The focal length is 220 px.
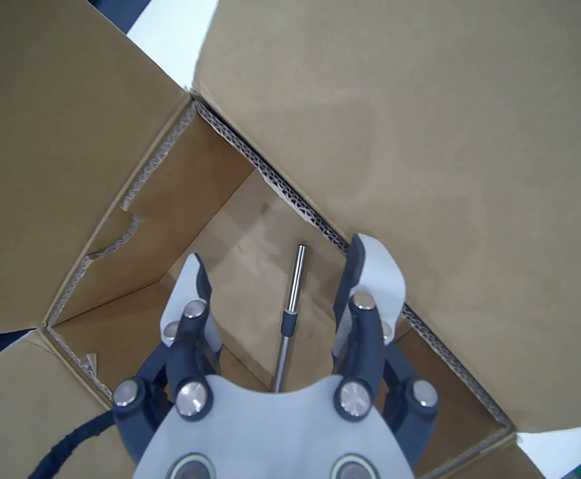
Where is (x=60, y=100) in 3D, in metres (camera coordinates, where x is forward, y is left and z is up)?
(0.083, 0.092, 0.063)

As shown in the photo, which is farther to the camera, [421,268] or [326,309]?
[326,309]

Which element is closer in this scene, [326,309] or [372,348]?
[372,348]

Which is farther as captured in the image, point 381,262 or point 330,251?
point 330,251

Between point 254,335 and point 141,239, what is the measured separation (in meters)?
0.193

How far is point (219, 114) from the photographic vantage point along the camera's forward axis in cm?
11.7

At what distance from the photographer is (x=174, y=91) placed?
0.115 meters

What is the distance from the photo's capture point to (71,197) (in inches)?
4.68

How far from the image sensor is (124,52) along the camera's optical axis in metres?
0.087

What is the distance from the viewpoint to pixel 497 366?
0.109m

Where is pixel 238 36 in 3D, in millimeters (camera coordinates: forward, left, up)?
(89, 19, 93)

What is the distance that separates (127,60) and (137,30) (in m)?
0.316

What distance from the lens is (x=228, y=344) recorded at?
317 millimetres

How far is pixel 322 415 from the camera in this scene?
6.0 cm

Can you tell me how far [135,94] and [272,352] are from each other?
0.308 meters

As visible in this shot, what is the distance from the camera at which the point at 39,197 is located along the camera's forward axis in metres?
0.106

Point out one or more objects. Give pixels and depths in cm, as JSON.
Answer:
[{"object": "rod", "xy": [293, 290], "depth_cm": 27.9}]

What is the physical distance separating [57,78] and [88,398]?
22.5 centimetres
